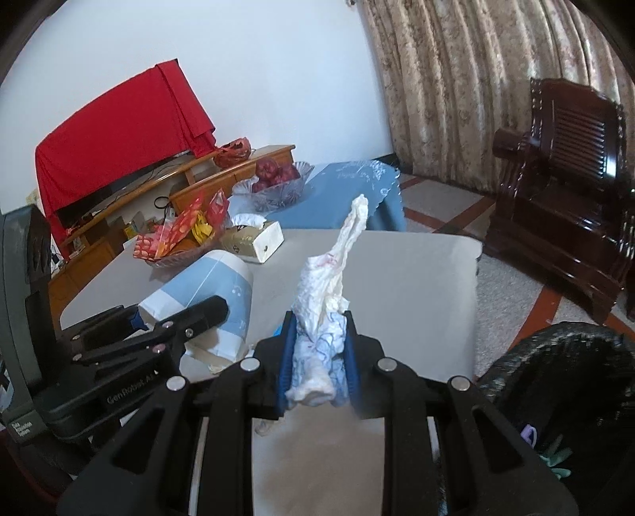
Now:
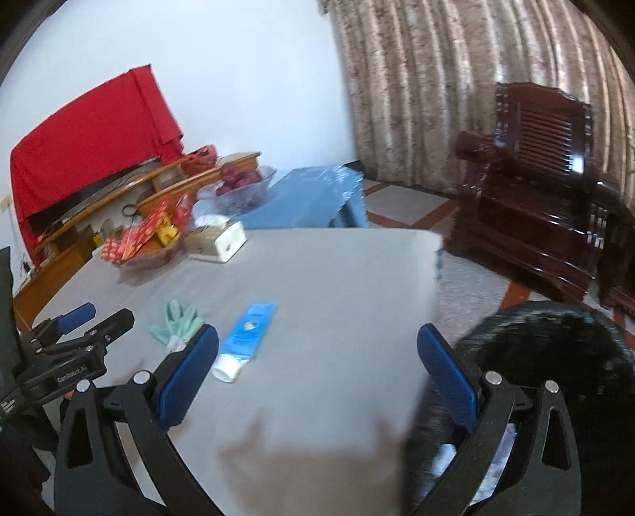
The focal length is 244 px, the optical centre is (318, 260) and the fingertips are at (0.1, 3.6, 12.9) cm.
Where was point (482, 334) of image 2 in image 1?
[519, 355]
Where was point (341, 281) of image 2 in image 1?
[383, 289]
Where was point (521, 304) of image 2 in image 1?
[557, 324]
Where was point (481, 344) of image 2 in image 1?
[517, 366]
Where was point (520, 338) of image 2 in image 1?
[552, 359]
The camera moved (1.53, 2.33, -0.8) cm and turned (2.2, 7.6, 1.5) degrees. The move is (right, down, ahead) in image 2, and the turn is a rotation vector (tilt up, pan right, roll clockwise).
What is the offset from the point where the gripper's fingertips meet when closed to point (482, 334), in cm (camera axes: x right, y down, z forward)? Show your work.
In image 1: (519, 355)
Lens distortion: too large to triangulate
Depth ≈ 20.1 cm
Right of the camera ≈ 16.8 cm
Down from the camera ≈ 7.6 cm
Offset = (right, down, depth) - fingertips = (16.8, 7.6, 20.1) - (0.1, 3.6, 12.9) = (16.7, 4.0, 7.2) cm
Between the fingers? no
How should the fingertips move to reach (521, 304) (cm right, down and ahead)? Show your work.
In image 1: (557, 324)
Lens distortion: too large to triangulate
Depth ≈ 21.3 cm
Right of the camera ≈ 24.3 cm
Down from the camera ≈ 5.3 cm
Offset = (right, down, depth) - fingertips = (24.3, 5.3, 21.3) - (0.1, 3.6, 12.9) = (24.2, 1.7, 8.4) cm
Between the fingers? no
